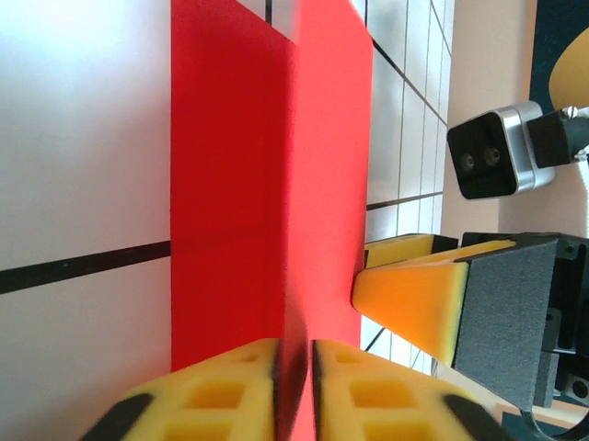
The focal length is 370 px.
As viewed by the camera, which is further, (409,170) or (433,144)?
(433,144)

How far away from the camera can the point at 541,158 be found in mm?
165

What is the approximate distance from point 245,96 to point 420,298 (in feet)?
0.292

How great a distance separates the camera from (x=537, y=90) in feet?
1.824

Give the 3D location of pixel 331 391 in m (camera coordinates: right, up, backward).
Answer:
(0.007, -0.030, -0.065)

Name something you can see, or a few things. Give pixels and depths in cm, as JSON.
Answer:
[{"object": "sheet", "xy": [230, 184], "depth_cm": 10.9}]

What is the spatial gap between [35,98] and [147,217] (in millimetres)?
32

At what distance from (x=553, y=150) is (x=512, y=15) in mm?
546

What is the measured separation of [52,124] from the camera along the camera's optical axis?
0.214 feet

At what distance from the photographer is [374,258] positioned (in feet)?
0.604

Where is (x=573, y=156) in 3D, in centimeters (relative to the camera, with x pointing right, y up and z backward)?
(12.4, 2.9, -15.9)

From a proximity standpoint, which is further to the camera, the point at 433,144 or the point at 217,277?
the point at 433,144

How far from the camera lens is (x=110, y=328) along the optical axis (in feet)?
0.257

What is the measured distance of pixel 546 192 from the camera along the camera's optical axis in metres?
0.170

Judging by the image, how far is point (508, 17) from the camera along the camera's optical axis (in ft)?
1.854

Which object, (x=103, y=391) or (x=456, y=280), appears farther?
(x=456, y=280)

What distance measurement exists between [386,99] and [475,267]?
0.163 metres

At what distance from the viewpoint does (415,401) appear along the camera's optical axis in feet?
0.209
